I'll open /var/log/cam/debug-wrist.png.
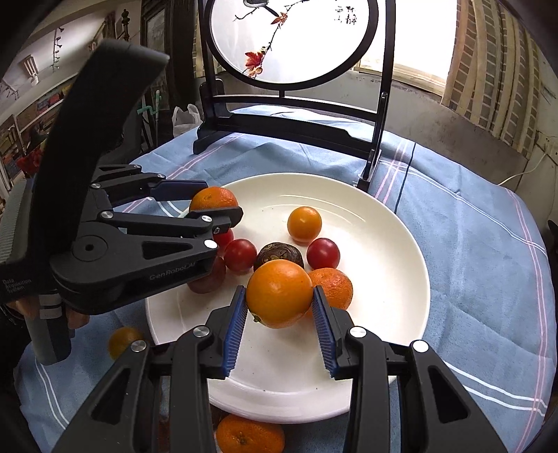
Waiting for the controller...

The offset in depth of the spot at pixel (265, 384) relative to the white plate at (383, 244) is -7.5 centimetres.
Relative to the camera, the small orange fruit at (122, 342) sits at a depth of 12.5 centimetres.
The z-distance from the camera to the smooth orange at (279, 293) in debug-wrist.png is 10.5 centimetres.
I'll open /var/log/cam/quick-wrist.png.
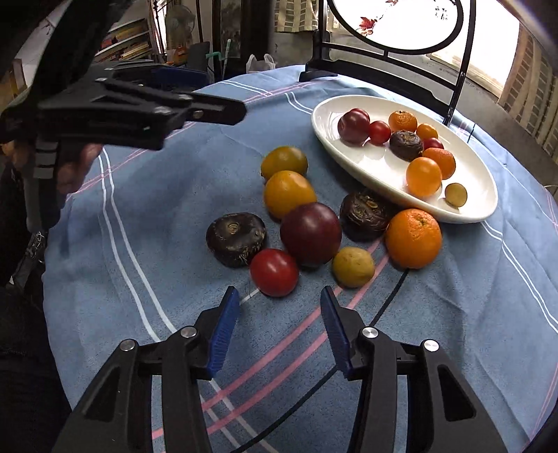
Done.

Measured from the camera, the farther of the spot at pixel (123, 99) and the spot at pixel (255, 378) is the spot at pixel (255, 378).
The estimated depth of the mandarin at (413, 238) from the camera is 12.6 centimetres.
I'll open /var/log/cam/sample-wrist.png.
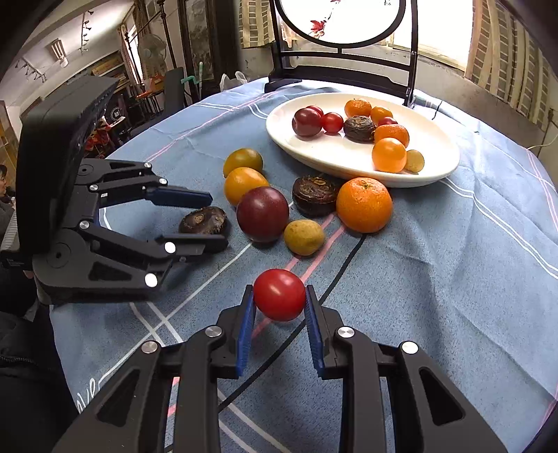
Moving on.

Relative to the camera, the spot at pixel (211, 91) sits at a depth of 134.8 centimetres.
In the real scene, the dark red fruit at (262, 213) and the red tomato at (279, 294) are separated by 6.3 centimetres, point to point.
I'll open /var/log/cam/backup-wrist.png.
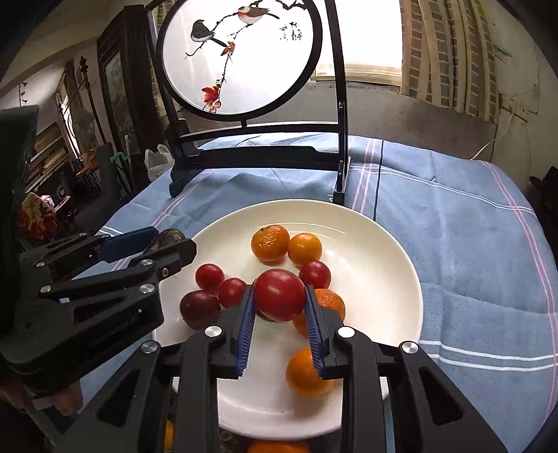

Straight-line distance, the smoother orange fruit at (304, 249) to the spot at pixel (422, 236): 16.9 centimetres.
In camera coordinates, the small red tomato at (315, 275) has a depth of 18.9 centimetres.
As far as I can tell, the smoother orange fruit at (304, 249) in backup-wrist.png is 21.0 centimetres from the camera.
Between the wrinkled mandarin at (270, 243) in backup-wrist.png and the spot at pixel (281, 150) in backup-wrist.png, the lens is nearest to the wrinkled mandarin at (270, 243) in backup-wrist.png.
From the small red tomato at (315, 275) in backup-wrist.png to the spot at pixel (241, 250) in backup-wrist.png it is 10.6 centimetres.
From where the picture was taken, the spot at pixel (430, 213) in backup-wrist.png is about 26.8 centimetres away.
